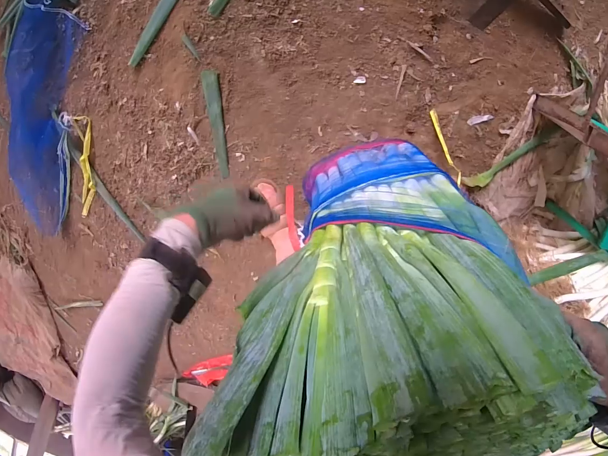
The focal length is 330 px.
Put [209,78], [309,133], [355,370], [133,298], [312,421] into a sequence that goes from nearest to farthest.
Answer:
[312,421], [355,370], [133,298], [209,78], [309,133]

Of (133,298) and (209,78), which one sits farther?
(209,78)

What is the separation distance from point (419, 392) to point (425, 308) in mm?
78

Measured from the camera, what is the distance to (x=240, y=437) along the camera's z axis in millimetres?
227

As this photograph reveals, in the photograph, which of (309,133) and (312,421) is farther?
(309,133)

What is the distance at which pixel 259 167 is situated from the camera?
0.75 meters

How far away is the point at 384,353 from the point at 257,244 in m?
0.71

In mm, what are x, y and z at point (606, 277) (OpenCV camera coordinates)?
(851, 111, 645)

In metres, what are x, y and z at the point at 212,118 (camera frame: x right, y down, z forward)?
(-0.201, -0.238, 0.672)

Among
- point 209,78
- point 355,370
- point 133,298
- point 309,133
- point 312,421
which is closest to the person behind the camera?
point 312,421

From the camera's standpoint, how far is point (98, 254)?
3.021ft

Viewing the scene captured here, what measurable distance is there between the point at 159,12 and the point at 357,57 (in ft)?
1.37

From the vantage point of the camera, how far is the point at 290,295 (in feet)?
1.13

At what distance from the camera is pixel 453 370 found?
0.17m

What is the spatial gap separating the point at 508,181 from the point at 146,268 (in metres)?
0.86

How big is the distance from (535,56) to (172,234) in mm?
834

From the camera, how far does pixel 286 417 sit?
22.0 centimetres

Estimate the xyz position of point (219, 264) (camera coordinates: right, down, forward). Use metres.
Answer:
(-0.238, 0.098, 0.911)

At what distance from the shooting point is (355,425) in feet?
0.66

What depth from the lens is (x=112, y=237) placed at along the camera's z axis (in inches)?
34.54

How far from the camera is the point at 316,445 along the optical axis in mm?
197

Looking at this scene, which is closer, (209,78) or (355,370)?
(355,370)

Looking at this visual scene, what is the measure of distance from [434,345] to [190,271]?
0.24m
